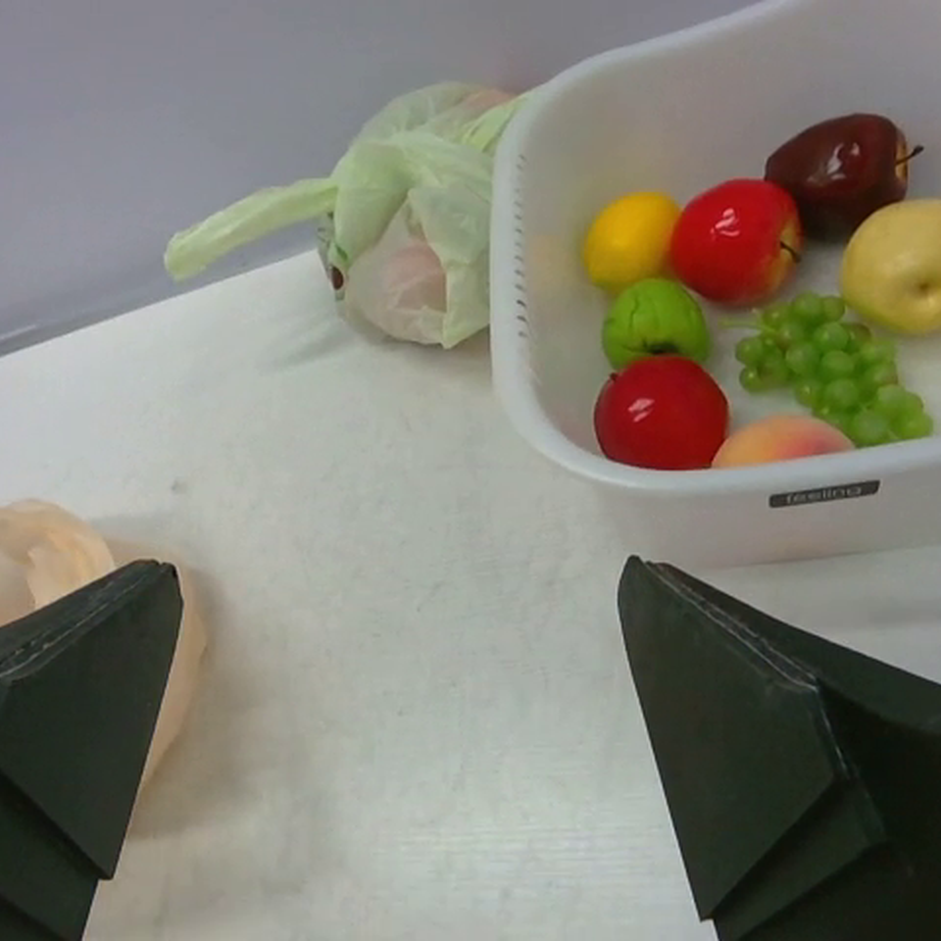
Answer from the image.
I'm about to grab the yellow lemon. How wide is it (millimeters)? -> 56 millimetres
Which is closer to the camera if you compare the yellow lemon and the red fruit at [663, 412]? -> The red fruit
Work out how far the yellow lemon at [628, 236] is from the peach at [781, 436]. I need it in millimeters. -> 200 millimetres
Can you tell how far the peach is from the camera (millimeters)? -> 397 millimetres
